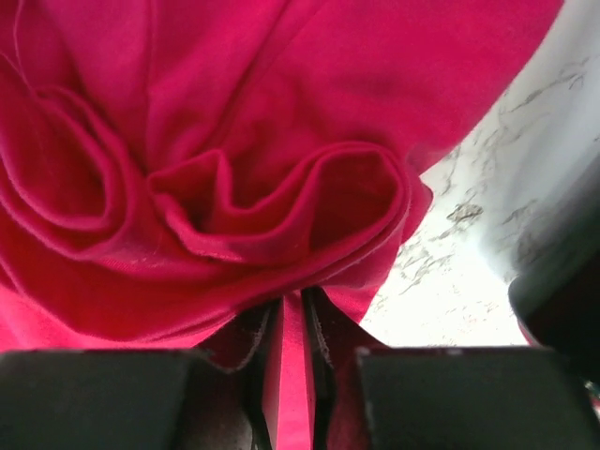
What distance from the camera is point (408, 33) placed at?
10.0 cm

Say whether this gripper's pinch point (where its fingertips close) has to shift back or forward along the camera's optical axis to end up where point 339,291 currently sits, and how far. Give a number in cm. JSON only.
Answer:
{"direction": "back", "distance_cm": 2.1}

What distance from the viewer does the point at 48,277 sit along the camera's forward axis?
0.106m

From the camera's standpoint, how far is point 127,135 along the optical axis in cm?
11.1

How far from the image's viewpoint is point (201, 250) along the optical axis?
0.108 metres

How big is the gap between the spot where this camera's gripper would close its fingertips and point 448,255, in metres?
0.065

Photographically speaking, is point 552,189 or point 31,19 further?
point 552,189

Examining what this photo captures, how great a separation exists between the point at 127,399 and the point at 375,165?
9.1 cm

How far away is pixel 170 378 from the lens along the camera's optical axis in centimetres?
3.8

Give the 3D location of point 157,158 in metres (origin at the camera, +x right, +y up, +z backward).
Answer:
(-0.044, 0.021, -0.113)

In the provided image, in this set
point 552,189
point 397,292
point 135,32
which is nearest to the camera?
point 135,32

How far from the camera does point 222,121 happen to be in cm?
11.0

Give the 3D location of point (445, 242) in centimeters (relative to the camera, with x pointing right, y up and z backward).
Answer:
(6.0, -0.7, -14.9)

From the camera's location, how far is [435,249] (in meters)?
0.150

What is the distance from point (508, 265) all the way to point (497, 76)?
0.279 ft

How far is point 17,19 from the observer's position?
98 millimetres

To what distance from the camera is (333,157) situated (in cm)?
10.7

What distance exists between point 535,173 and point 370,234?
7.3 cm

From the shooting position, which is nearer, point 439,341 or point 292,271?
point 292,271

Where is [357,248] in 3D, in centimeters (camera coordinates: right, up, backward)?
(1.8, -0.7, -11.1)

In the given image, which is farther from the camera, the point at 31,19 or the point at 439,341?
the point at 439,341

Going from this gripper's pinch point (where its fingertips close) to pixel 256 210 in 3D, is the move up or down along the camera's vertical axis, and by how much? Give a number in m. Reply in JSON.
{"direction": "up", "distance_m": 0.025}

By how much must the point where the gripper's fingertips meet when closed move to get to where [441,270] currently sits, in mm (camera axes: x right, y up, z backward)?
(63, 2, -7)

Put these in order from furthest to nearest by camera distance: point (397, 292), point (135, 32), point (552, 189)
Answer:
point (397, 292) > point (552, 189) > point (135, 32)

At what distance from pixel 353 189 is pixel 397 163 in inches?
0.59

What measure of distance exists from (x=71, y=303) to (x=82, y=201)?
3.0cm

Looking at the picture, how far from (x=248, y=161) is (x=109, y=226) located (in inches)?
1.75
